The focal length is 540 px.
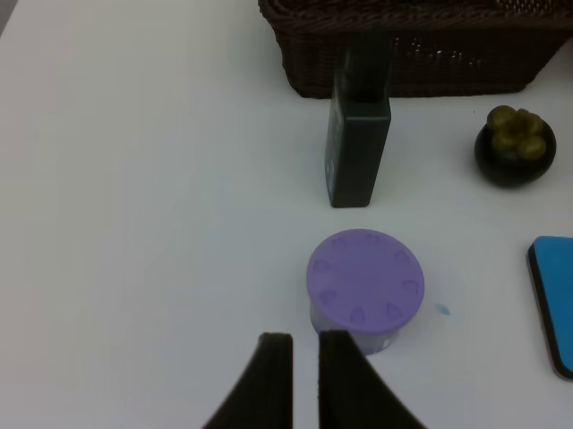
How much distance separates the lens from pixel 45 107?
0.509m

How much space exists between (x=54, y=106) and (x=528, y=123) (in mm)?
415

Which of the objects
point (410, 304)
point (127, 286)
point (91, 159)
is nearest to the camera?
point (410, 304)

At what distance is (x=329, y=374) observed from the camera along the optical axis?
9.9 cm

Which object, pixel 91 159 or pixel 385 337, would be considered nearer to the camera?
pixel 385 337

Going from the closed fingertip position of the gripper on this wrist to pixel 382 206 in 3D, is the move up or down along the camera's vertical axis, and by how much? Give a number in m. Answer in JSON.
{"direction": "up", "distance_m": 0.039}

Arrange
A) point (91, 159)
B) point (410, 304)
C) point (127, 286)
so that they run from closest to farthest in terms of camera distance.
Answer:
1. point (410, 304)
2. point (127, 286)
3. point (91, 159)

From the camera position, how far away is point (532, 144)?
42.4 centimetres

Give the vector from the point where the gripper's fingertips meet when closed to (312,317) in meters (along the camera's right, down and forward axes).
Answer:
(0.011, 0.040, 0.258)

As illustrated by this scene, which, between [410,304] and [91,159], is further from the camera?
[91,159]

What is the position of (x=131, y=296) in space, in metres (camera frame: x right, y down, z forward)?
(-0.117, 0.057, 0.397)

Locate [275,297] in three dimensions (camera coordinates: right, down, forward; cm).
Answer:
(-1.2, 5.8, 39.9)

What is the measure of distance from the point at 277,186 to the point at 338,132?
0.091m

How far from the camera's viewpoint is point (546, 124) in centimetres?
43.9

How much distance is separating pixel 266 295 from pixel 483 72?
0.288 metres

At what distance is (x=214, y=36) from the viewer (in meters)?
0.580

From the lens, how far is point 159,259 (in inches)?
16.35

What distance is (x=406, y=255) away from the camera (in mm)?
361

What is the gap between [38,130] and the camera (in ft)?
1.609

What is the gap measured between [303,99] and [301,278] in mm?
199

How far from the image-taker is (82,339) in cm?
37.6

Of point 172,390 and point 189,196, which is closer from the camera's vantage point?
point 172,390

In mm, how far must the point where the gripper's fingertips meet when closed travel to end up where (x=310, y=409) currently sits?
248

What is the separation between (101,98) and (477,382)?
0.407 m

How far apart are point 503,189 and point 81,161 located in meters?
0.362

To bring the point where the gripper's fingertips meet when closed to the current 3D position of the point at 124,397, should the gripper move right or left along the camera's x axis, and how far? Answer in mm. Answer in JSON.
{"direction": "left", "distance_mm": 111}

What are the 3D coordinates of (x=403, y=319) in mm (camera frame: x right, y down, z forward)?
(69, 63, 335)
